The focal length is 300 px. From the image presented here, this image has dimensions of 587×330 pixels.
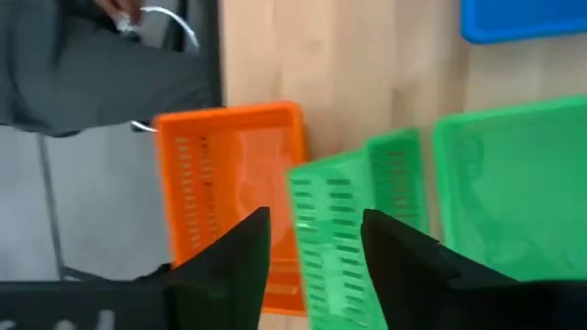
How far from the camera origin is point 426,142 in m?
0.215

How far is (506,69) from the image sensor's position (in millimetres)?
190

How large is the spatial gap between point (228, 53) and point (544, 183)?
0.255 m

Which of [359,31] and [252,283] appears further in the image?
[359,31]

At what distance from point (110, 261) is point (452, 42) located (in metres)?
1.454

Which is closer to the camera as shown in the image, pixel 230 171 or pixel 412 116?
pixel 412 116

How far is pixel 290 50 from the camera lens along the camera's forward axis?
240mm

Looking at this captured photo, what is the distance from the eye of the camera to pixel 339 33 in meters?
0.224

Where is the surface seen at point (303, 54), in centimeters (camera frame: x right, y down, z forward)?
(0.9, -8.9, 23.7)

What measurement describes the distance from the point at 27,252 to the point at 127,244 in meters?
0.700

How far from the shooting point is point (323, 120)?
0.787ft

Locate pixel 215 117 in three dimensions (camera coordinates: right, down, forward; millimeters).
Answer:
(-52, -33, 200)

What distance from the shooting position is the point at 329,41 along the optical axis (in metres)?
0.228

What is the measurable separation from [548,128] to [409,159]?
0.085 m

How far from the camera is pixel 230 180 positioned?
0.271m

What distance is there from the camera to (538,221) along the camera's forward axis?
7.69 inches

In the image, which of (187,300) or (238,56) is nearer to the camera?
(187,300)

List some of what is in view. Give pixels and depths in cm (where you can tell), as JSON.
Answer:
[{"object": "tilted green basket", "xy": [335, 228]}, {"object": "level green basket", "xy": [515, 183], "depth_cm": 19.7}, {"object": "orange basket", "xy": [229, 183], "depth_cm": 27.0}]
